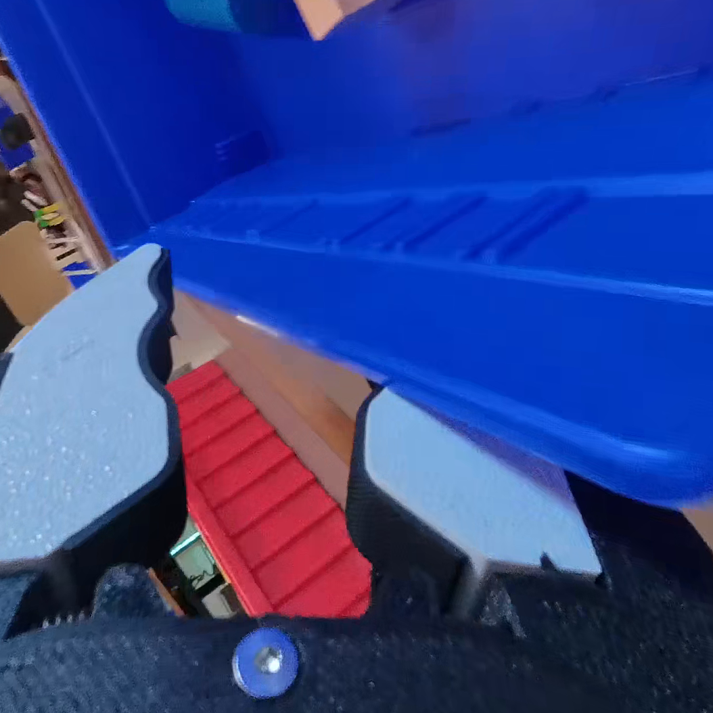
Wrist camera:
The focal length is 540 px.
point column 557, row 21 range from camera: 14cm
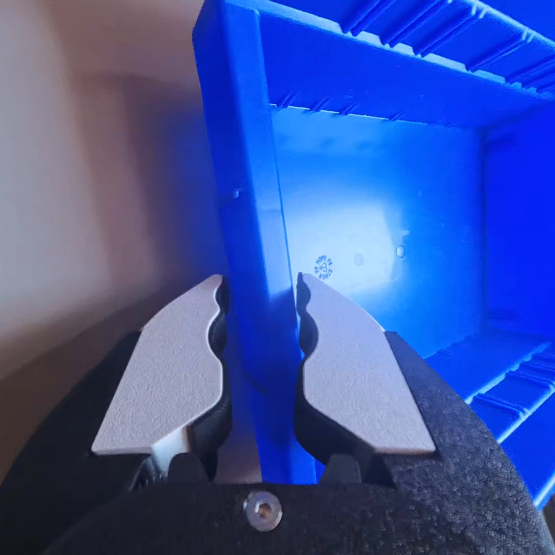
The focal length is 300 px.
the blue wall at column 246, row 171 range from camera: 11cm
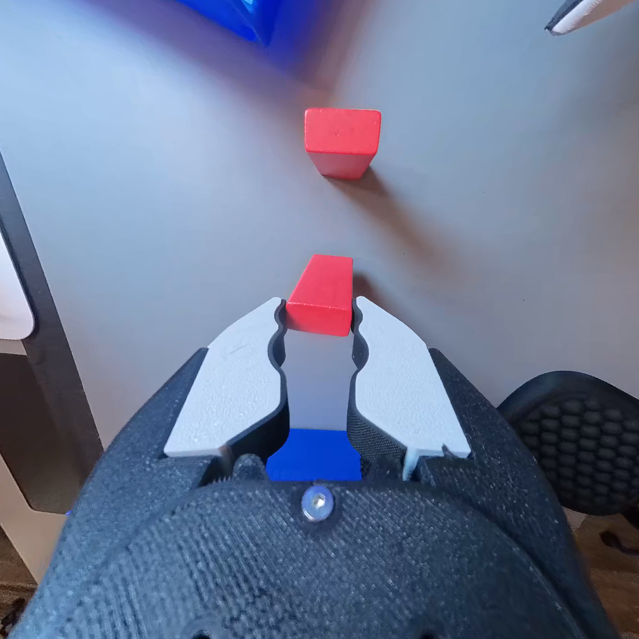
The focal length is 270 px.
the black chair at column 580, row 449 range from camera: 24cm
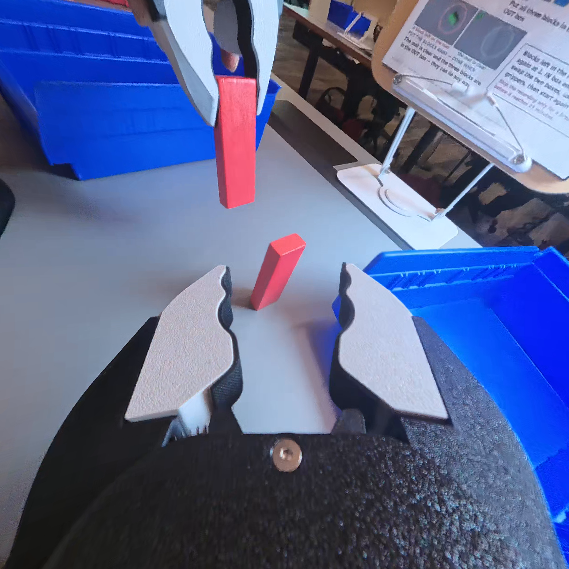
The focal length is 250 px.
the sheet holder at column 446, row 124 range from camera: 32cm
